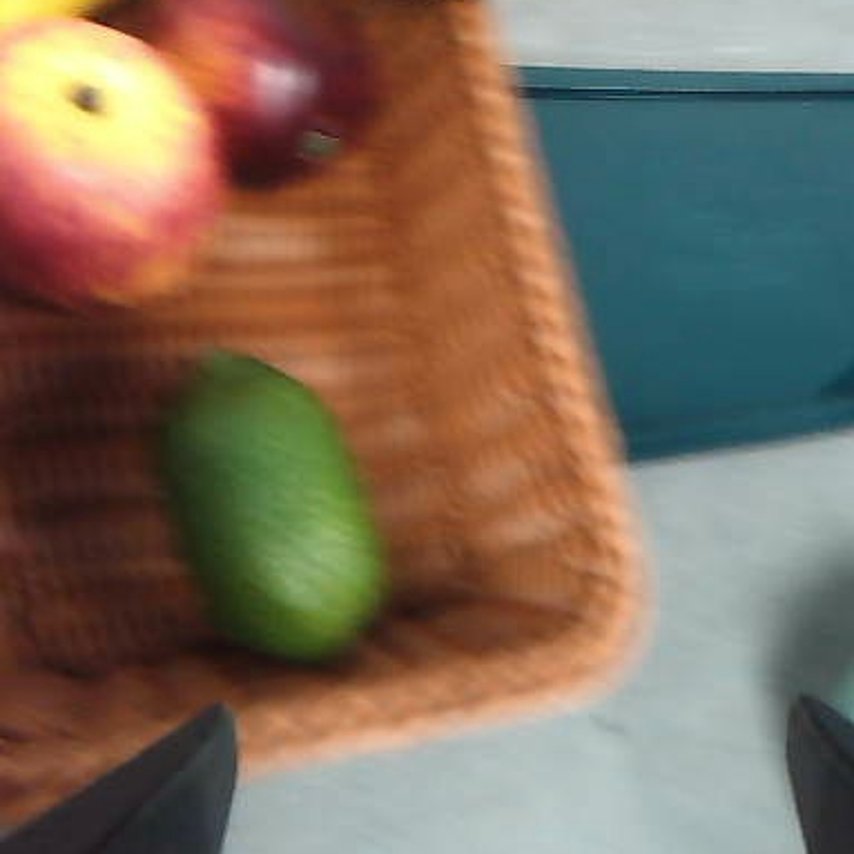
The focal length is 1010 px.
Tell me how far into the scene the basket at (545, 377) sits, measured from the camera. Roughly is fine.
=> 12in.
How far do I shift left or right to line up with the apple at (79, 157)? Roughly is fine.
=> 4in to the left.
What lateral offset do the fingertips have to make up to be aligned with the dark tray at (757, 244)? Roughly is fine.
=> 4in to the right.
The avocado at (270, 507) — left of the gripper or not? Reply YES or NO.
=> YES.
